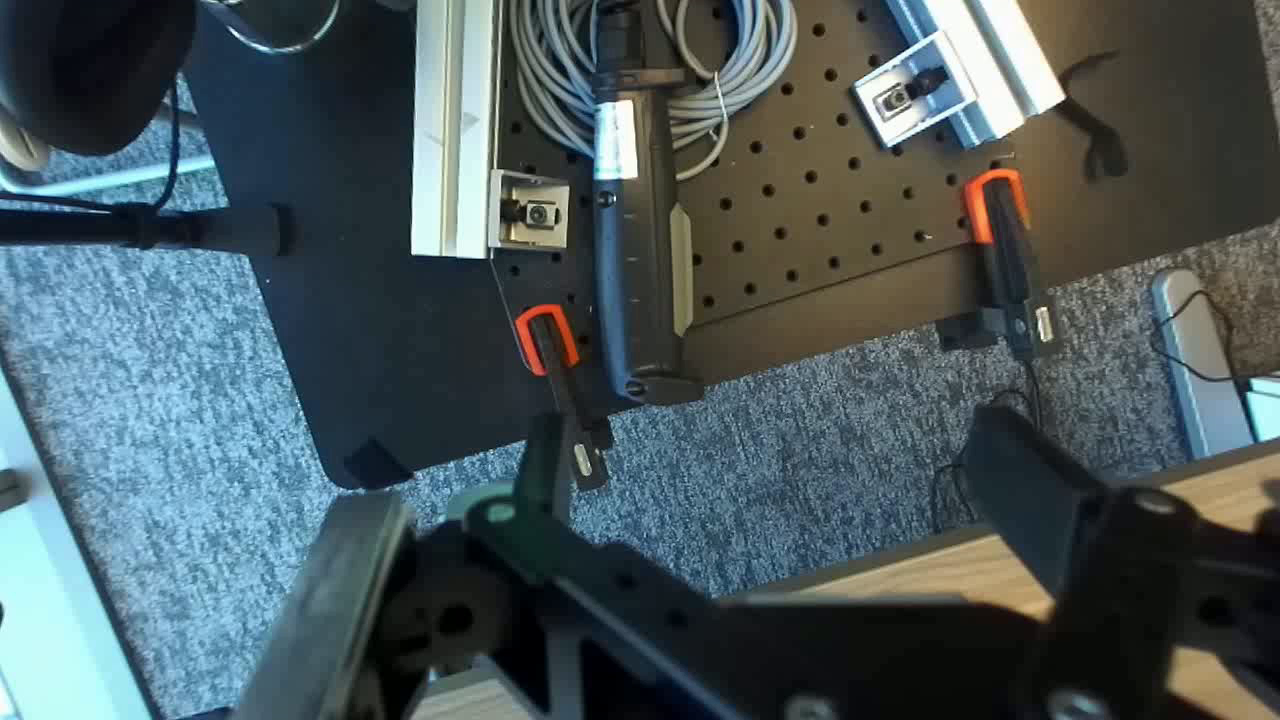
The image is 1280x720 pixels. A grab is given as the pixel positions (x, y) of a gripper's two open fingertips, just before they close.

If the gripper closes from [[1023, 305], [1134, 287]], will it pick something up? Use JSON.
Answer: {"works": false, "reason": "finger_hits_object"}

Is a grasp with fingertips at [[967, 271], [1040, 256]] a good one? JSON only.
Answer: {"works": true}

